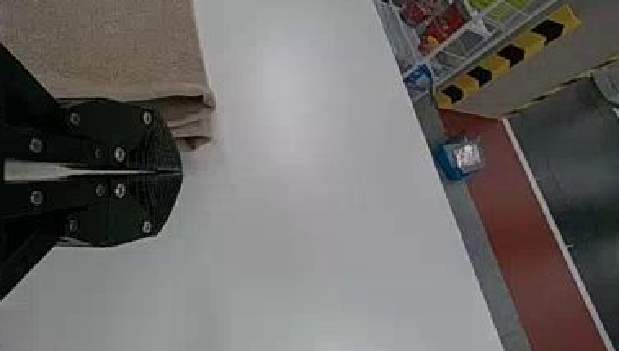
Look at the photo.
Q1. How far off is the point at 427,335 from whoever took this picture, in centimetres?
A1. Roughly 36.8 cm.

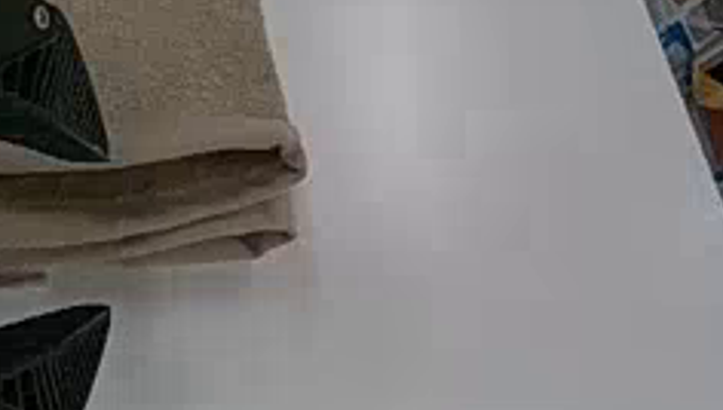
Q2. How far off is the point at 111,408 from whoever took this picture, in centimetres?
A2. Roughly 21.7 cm.

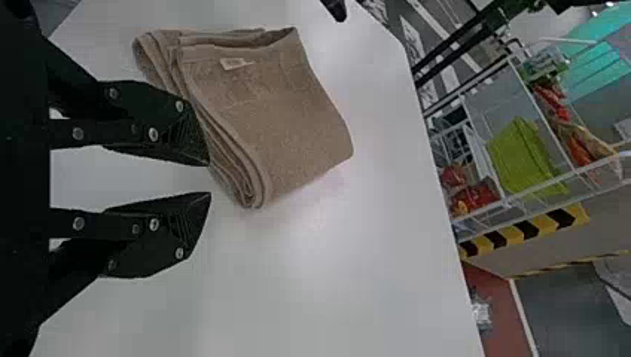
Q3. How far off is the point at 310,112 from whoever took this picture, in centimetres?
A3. Roughly 40.1 cm.

